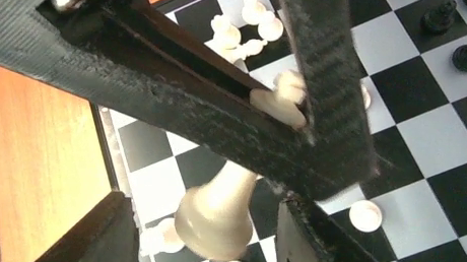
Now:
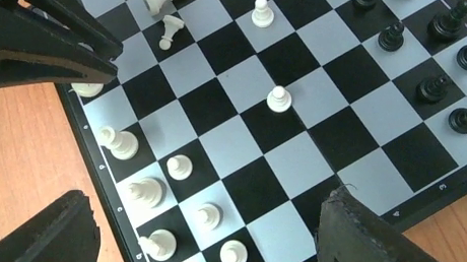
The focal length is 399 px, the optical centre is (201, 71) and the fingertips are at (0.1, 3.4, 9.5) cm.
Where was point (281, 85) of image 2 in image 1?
[370, 196]
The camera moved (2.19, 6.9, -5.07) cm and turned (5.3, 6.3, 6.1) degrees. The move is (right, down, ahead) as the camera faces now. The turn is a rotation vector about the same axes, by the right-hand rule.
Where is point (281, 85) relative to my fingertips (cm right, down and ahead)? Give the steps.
In image 1: (370, 196)
Lens distortion: small
Without the rotation = (370, 196) rotated by (-5.3, -6.3, -6.1) degrees = (339, 215)
Parallax in y = 215 − 85 = 130 px
Pixels from centre = 215 − 71 = 144 px
Depth = (focal length × move down − pixels from centre × move ahead) / parallax = (399 × 6.9 − 144 × (-5.07)) / 130 = (2753.1 − (-730.08)) / 130 = 3483.18 / 130 = 26.8 cm
Right of the camera = (x − centre x) × depth / focal length = (281 − 201) × 26.8 / 399 = 5.4 cm
Down from the camera = (y − centre y) × depth / focal length = (85 − 71) × 26.8 / 399 = 0.9 cm
Offset = (right, down, depth) − fingertips = (5.4, 0.9, 26.8) − (0.1, 3.4, 9.5) = (5.3, -2.5, 17.3) cm
Between the fingers? no
